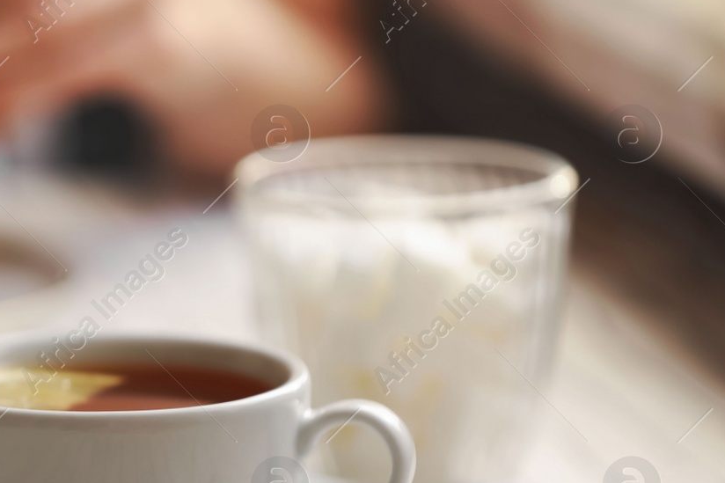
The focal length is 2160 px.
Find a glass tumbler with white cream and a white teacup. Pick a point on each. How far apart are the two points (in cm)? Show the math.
Glass tumbler with white cream: at (414, 292), depth ~ 60.7 cm
White teacup: at (123, 478), depth ~ 48.4 cm
Difference across the image ~ 9.3 cm
Depth difference = 60.7 - 48.4 = 12.3 cm
Total distance = sqrt(difference across the image**2 + depth difference**2) = sqrt(9.3**2 + 12.3**2) = 15.4 cm
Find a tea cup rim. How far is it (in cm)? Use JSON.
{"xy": [34, 338], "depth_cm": 54.8}
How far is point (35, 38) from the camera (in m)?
0.86
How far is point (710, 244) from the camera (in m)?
0.87
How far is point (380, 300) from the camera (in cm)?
61.0
